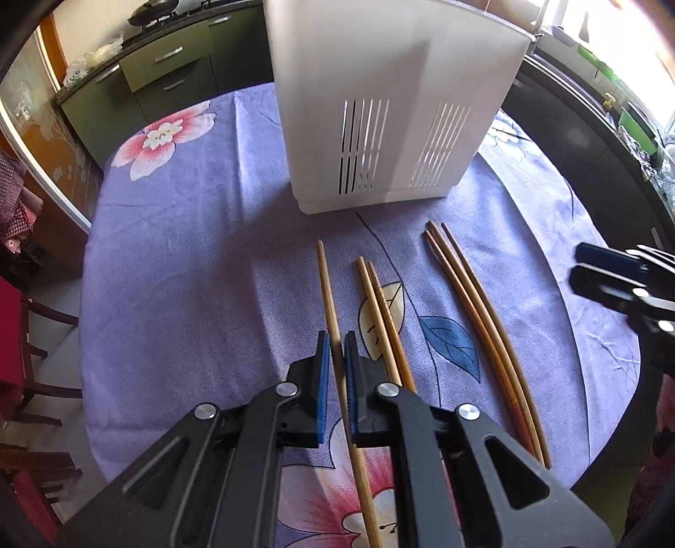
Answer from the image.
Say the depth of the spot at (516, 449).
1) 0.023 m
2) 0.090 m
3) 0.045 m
3)
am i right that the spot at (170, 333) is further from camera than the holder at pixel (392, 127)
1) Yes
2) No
1)
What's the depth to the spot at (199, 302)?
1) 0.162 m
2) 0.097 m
1)
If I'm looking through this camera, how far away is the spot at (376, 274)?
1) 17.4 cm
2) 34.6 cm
1)
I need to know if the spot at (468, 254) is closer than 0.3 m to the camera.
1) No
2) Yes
2)
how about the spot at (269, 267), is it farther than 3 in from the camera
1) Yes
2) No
1)
